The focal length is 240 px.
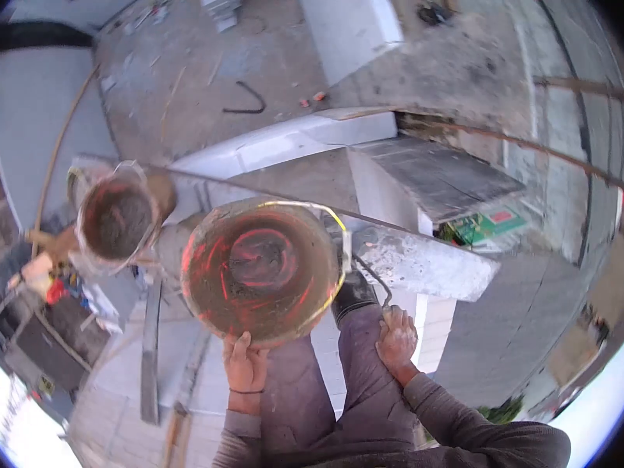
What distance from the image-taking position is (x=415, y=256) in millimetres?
1037

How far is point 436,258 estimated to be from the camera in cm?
106.0

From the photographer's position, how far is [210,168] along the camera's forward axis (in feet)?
2.75

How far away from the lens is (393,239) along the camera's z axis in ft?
3.22

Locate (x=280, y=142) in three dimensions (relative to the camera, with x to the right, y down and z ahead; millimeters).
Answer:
(-112, -330, 822)

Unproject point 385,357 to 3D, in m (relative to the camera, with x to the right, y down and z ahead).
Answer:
(0.170, 0.279, 0.476)

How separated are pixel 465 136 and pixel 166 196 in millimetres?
1010

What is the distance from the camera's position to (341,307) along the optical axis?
2.330 ft

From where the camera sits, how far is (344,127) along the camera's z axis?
80.6 centimetres

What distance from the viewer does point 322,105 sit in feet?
7.67

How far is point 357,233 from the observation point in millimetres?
944

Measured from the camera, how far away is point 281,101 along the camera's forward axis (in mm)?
2248

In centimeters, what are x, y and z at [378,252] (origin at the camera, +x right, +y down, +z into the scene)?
(29.2, 8.3, 102.6)

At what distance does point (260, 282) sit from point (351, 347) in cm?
30.0
